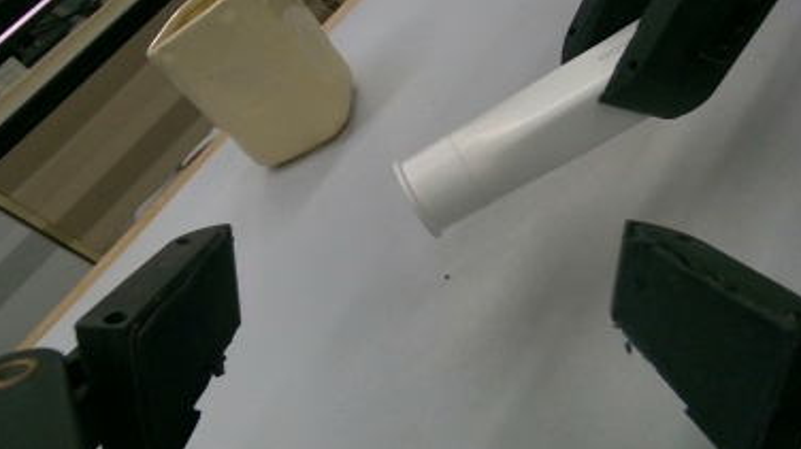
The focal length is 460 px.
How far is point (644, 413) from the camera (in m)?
0.13
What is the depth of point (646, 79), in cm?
10.9
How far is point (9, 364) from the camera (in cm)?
6.1
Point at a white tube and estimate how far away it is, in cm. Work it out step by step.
Location: (552, 122)
Endpoints: (512, 97), (554, 167)
Span in the image = √((554 - 512)² + (167 - 97)²) = 82 px
Physical span ≈ 2.3 cm
Distance = focal length · physical span / span in the image = 460 · 2.3 / 82 = 12.9 cm
